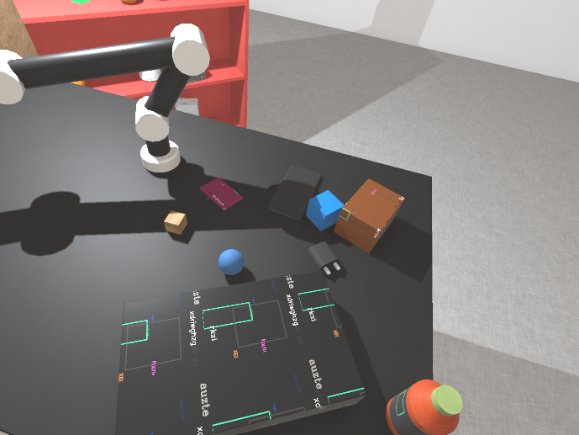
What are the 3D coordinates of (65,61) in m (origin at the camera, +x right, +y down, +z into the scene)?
(-0.378, -0.263, 0.546)

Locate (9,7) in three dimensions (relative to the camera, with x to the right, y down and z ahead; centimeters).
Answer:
(-69.5, -52.2, 79.5)

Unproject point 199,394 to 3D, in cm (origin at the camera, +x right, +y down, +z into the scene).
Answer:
(-11.5, 22.5, 42.6)

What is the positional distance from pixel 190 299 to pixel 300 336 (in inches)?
6.86

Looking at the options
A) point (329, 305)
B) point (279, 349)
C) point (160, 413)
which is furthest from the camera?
point (329, 305)

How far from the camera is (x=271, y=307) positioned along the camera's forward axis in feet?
1.68

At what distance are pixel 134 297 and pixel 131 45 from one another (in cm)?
43.1

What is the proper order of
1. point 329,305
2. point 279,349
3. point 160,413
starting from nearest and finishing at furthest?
point 160,413 → point 279,349 → point 329,305

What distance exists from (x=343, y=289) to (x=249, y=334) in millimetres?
207

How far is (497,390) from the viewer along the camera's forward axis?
51.14 inches

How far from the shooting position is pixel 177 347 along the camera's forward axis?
0.46 m

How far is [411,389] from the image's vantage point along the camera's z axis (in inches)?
17.04

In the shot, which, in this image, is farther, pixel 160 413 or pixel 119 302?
pixel 119 302

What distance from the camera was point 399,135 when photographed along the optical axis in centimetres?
228.5

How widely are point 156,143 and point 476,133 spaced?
2385mm

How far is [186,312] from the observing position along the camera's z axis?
490 mm

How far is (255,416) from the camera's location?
41.9 cm

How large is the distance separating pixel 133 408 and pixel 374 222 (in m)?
0.47

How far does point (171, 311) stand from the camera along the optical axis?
0.49 m

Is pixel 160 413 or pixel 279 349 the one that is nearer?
pixel 160 413

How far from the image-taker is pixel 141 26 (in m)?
1.25

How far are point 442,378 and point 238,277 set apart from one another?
109.4 cm
